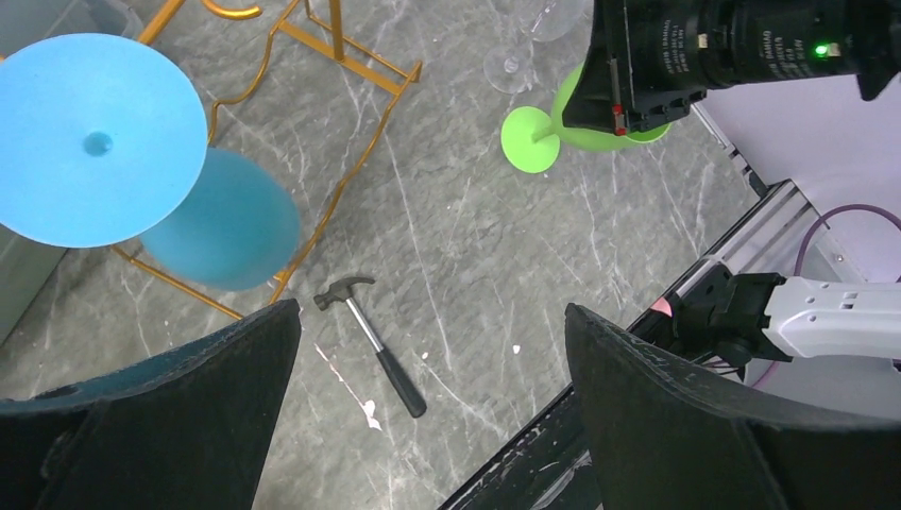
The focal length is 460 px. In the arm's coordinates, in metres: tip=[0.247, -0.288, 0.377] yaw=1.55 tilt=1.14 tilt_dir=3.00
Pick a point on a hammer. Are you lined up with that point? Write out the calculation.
Hammer: pixel (339, 289)
Spot straight below the gripper: (361, 350)
Offset right in the picture ≈ -0.026 m
Offset up in the picture ≈ 0.061 m
Picture right, in the arm's axes = (cos(yaw), sin(yaw)) = (cos(1.55), sin(1.55)) = (0.021, 1.000)
Picture up, in the arm's axes = (-sin(yaw), cos(yaw)) = (-1.000, 0.021)
Move = offset right × picture right + offset up × picture up = -0.026 × (0.021, 1.000) + 0.061 × (-1.000, 0.021) = (-0.062, -0.025) m
Target = tip + move = (0.247, -0.288) + (-0.062, -0.025) = (0.185, -0.313) m
Distance to move = √((-0.062)² + (-0.025)²) = 0.067 m
Lined up (within 0.02 m)? 0.067 ≥ 0.02, so no
